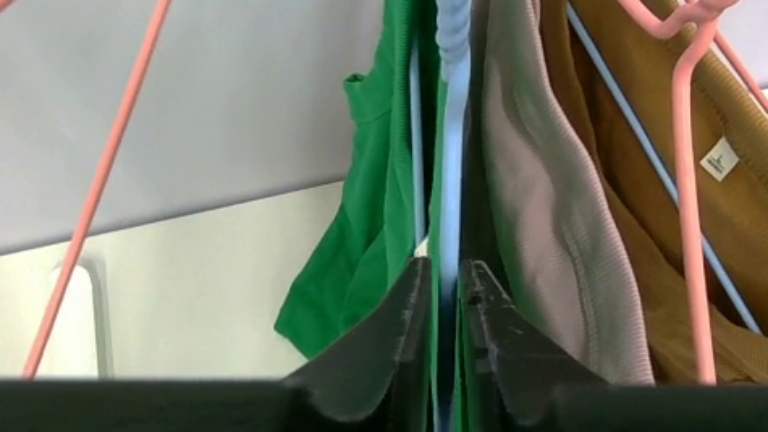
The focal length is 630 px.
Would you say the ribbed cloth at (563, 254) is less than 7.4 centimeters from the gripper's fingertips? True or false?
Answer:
false
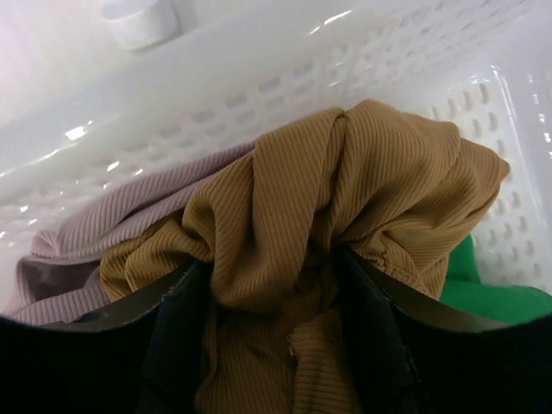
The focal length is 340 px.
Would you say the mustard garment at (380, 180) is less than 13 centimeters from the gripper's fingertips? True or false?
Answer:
true
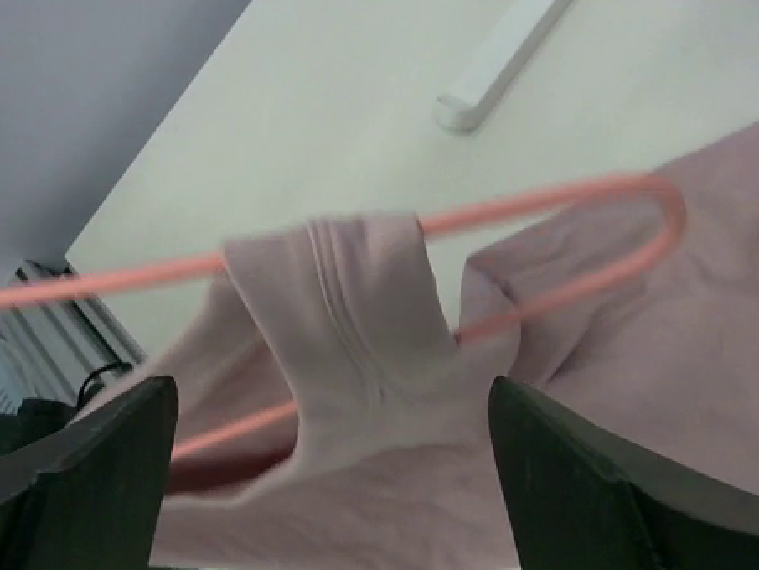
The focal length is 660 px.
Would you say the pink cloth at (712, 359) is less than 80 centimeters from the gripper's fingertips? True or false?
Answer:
true
